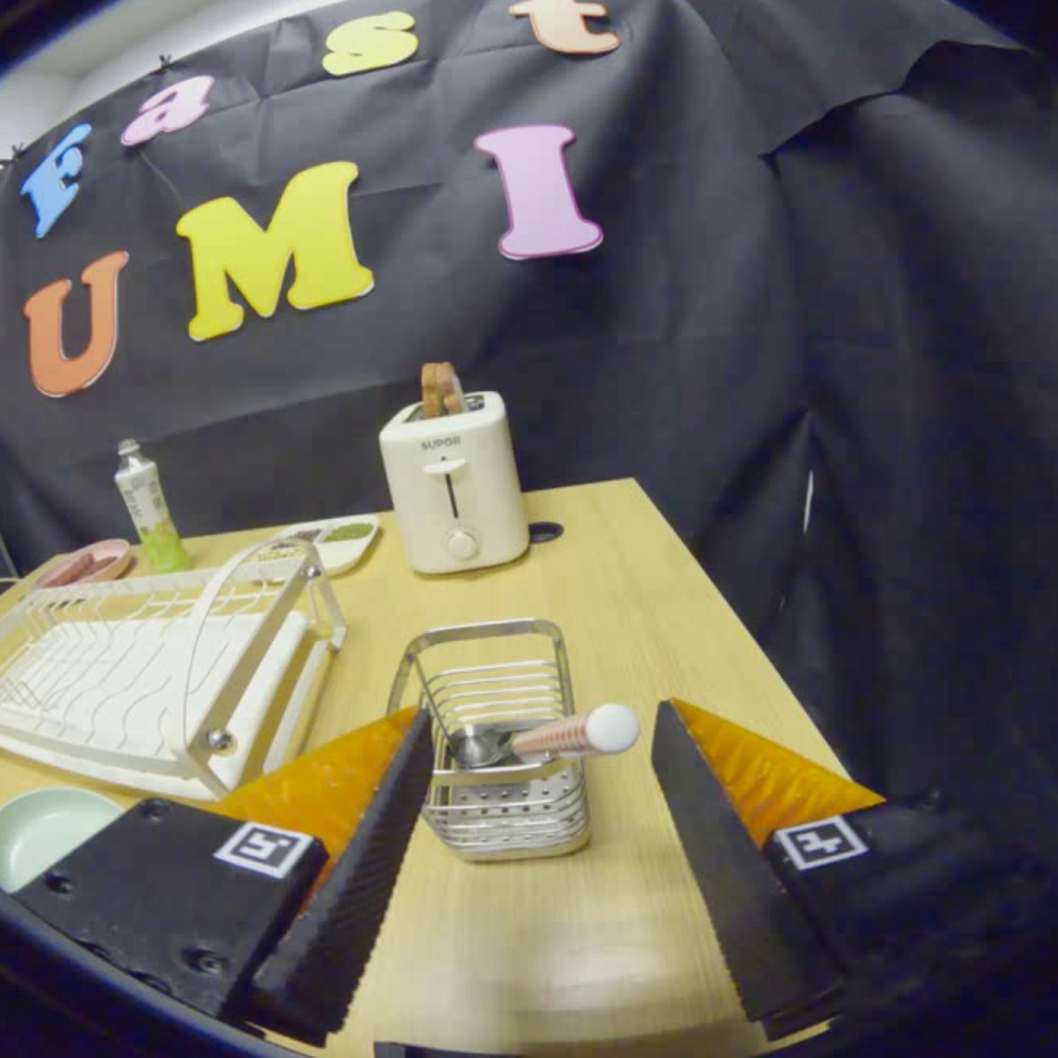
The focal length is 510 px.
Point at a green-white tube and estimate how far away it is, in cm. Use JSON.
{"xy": [150, 508], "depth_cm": 52.3}
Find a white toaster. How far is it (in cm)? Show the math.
Location: (455, 482)
Edge pixels: (389, 491), (516, 465)
Apparent span = √((516 - 389)² + (491 - 465)²) = 130 px
Real span ≈ 12.2 cm
Distance from the camera = focal length × real span / apparent span = 510 × 12.2 / 130 = 47.9 cm
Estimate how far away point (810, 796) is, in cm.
8.2
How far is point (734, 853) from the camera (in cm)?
7.1
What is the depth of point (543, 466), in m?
0.83
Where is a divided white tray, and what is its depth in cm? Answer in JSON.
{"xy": [328, 541], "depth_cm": 60.9}
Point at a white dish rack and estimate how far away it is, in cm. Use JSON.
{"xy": [139, 667], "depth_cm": 32.8}
